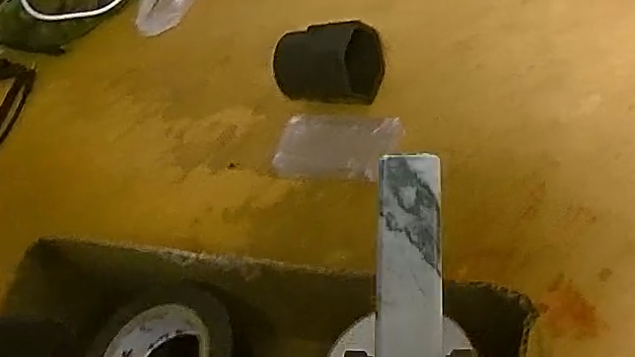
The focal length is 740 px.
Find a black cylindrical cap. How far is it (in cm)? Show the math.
Pixel: (326, 60)
Edges: (273, 62), (384, 62)
Size in pixels = 384 - 273 = 111 px
Physical size ≈ 5.9 cm
Distance = focal length × physical size / size in pixels = 740 × 5.9 / 111 = 39.3 cm
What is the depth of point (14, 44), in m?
0.553
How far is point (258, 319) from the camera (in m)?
0.294
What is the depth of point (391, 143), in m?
0.368
